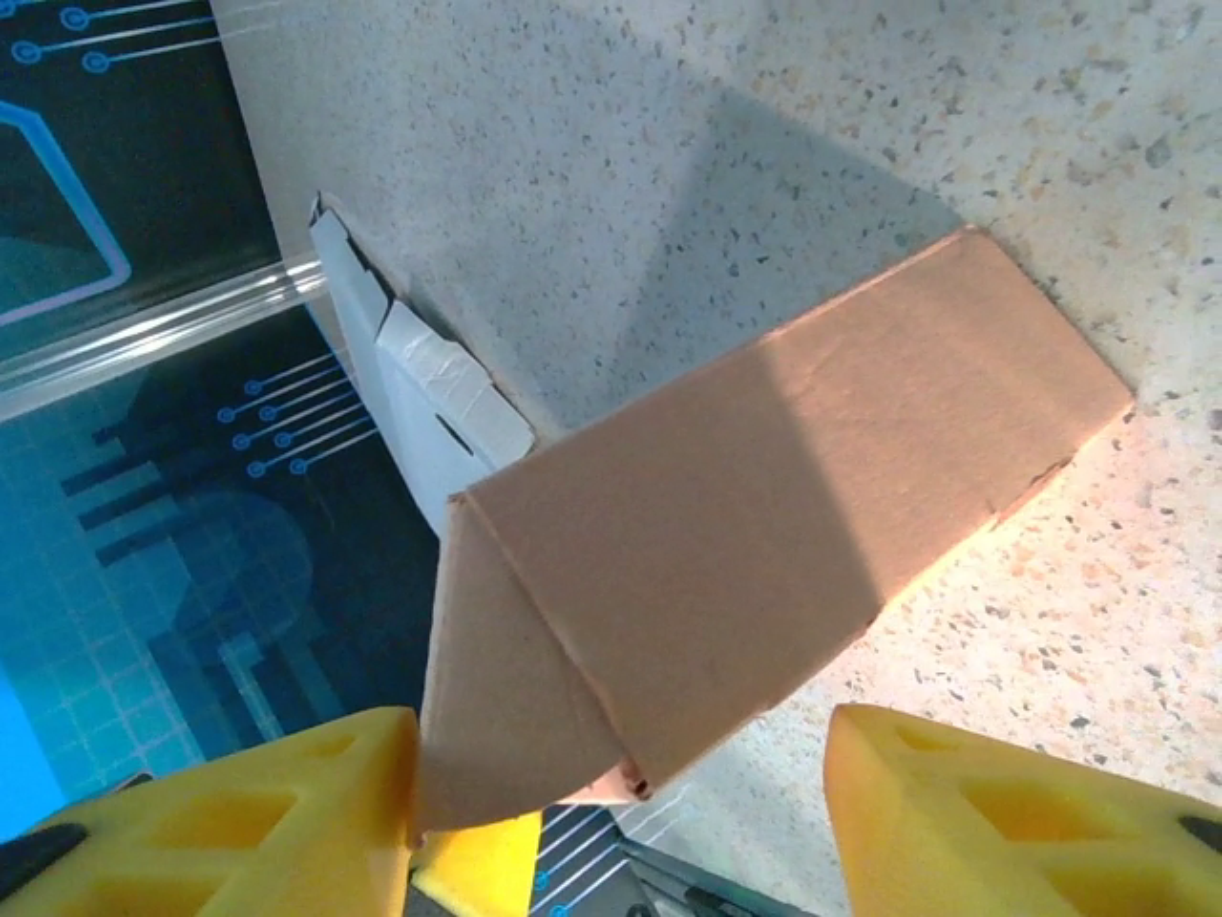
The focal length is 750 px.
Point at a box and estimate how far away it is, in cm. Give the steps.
Position in the image: (764, 516)
Edges: (659, 389), (810, 677)
Size in the image = sqrt((810 - 659)^2 + (677 - 389)^2) = 325 px
Real size: about 4.3 cm
Depth = focal length * real size / size in the image = 750 * 4.3 / 325 = 9.9 cm
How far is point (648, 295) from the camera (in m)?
0.229
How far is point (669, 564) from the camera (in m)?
0.096
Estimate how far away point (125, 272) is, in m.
0.753
